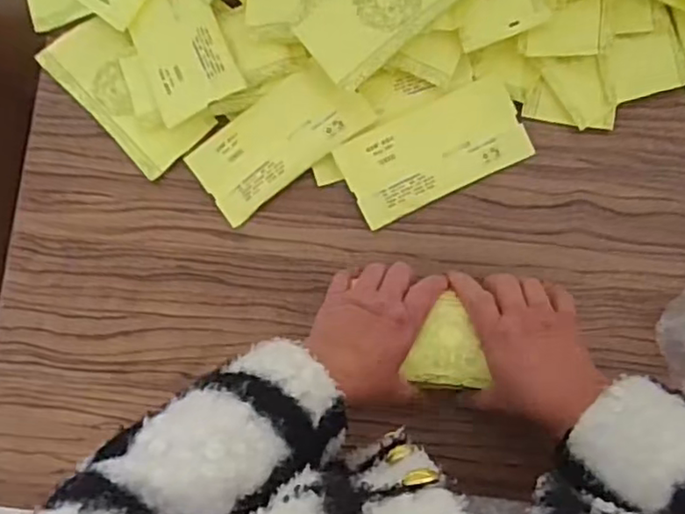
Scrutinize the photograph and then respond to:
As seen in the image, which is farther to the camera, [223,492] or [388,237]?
[388,237]

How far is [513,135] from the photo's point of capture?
23.33 inches

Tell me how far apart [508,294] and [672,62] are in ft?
0.94

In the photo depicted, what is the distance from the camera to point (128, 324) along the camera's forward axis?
63.2cm

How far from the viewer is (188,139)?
638 millimetres

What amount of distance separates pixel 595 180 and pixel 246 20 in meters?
0.37

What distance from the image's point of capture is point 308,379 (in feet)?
1.43

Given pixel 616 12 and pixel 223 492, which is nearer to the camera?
pixel 223 492

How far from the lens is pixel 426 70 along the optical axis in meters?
0.59

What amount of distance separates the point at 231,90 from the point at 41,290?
27.3 centimetres

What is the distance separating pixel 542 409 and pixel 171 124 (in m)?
0.43

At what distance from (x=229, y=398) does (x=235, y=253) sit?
23.0cm

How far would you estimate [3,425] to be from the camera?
24.78 inches

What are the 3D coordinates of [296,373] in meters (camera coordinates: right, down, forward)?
(-0.032, 0.081, 0.438)

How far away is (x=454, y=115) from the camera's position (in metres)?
0.60

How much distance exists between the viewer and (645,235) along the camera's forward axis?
0.57 metres

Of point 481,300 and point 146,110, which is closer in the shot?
point 481,300

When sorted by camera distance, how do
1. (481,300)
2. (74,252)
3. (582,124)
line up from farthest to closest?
(74,252) → (582,124) → (481,300)

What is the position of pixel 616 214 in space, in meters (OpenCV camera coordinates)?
(0.262, -0.041, 0.582)

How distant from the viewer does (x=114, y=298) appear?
0.64m

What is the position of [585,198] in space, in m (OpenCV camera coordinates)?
(0.234, -0.056, 0.587)

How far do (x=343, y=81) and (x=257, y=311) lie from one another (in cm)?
22.9

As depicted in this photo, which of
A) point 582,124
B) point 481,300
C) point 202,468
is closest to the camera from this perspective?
point 202,468
